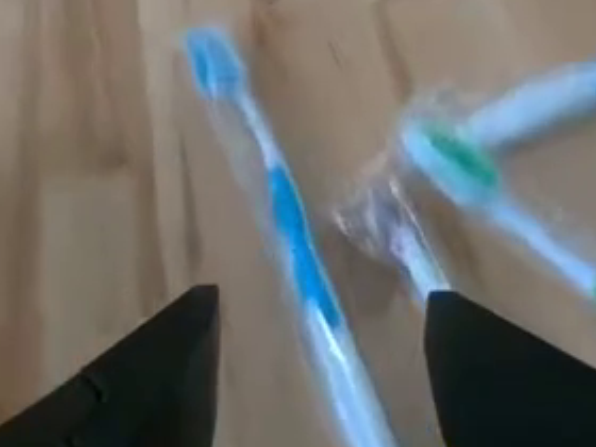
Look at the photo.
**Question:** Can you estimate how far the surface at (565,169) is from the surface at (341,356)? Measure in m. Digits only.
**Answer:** 0.090

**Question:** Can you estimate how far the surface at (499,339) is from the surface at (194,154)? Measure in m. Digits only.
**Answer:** 0.171

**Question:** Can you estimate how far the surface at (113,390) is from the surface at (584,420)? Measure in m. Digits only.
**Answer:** 0.047

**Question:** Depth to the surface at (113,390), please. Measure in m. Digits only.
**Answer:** 0.071

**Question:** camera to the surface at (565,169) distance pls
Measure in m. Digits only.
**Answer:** 0.215

